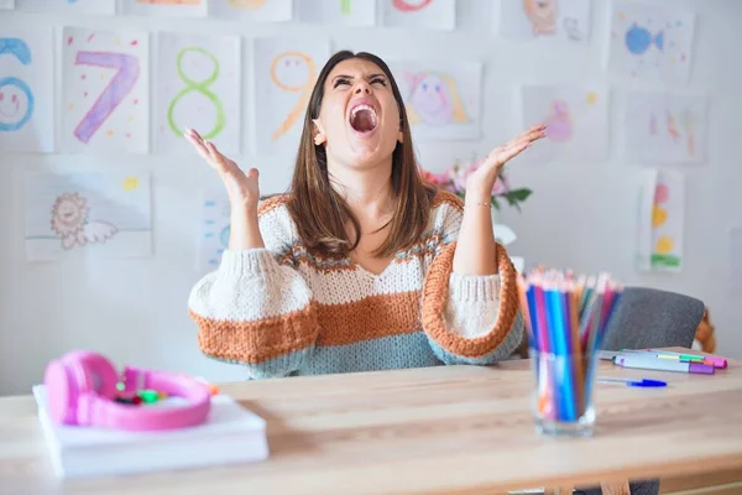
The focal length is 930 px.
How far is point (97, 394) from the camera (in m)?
0.795
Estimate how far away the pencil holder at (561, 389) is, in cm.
85.9
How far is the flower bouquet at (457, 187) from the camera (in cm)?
244.7
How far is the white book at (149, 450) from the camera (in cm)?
75.6
